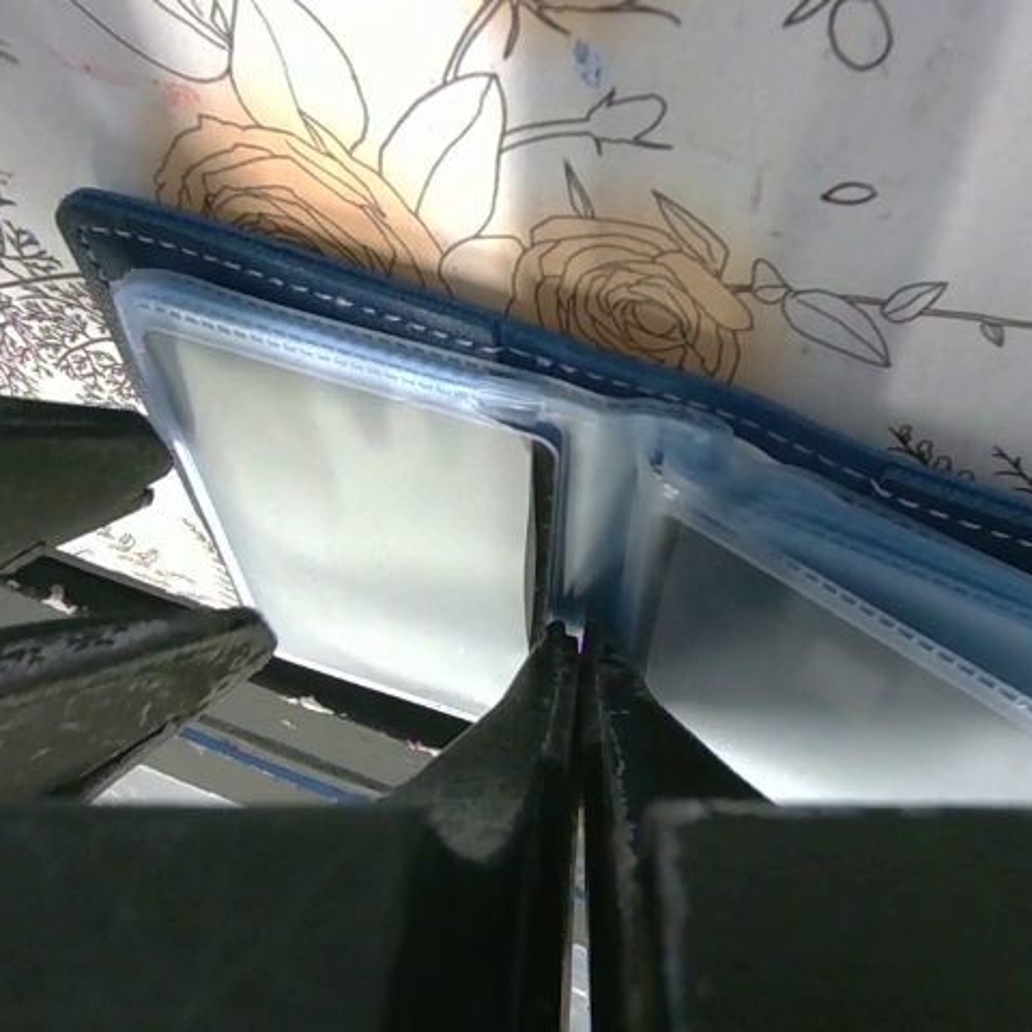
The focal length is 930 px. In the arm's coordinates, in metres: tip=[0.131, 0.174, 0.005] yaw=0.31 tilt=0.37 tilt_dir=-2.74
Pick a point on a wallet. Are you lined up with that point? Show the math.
Wallet: at (916, 643)
Spot straight below the gripper: (591, 621)
Gap right in the picture ≈ 0.042 m
Gap up in the picture ≈ 0.044 m (measured in the arm's xy plane; from this camera angle, the point appears below the landing spot)
Picture right, in the arm's axes = (cos(yaw), sin(yaw)) = (cos(0.31), sin(0.31)) = (0.952, 0.305)
Picture up, in the arm's axes = (-sin(yaw), cos(yaw)) = (-0.305, 0.952)
Move = gap right × picture right + gap up × picture up = 0.042 × (0.952, 0.305) + 0.044 × (-0.305, 0.952) = (0.027, 0.055) m
Goal = tip + move = (0.131, 0.174) + (0.027, 0.055) = (0.158, 0.229) m
Length of the move = √(0.027² + 0.055²) = 0.061 m
Lined up (within 0.02 m)? 0.061 ≥ 0.02, so no
